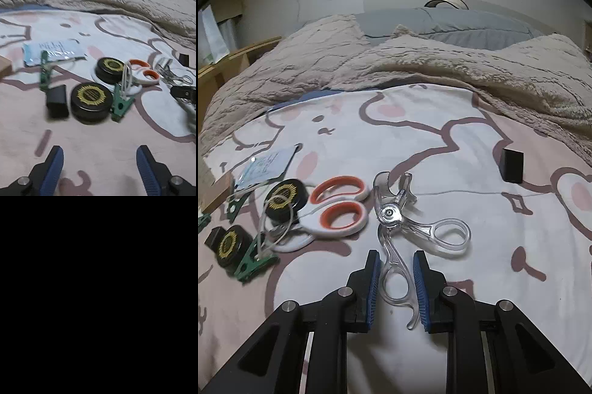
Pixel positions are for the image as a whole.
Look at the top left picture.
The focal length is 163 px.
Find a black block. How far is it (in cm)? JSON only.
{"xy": [57, 102], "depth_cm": 15.8}
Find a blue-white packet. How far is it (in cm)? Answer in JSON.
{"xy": [54, 51], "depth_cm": 24.1}
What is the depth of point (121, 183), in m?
0.133
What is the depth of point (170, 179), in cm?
7.6
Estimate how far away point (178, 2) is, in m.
0.490
